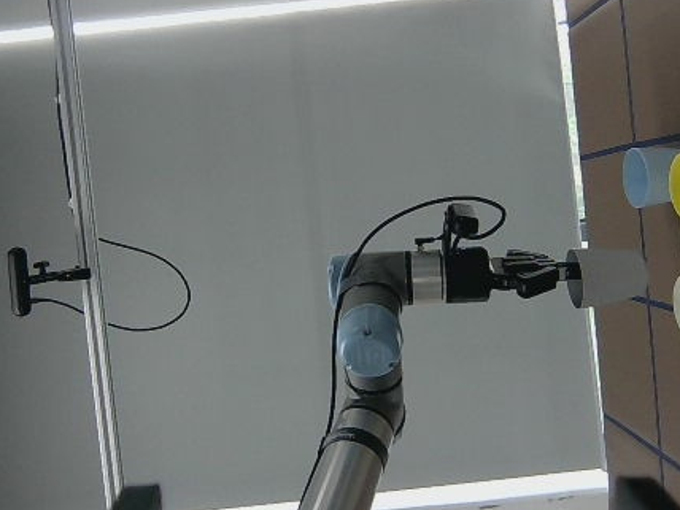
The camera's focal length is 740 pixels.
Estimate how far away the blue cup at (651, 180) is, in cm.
91.2
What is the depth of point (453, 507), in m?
2.209
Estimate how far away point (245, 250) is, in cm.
214.3
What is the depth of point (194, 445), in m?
2.169
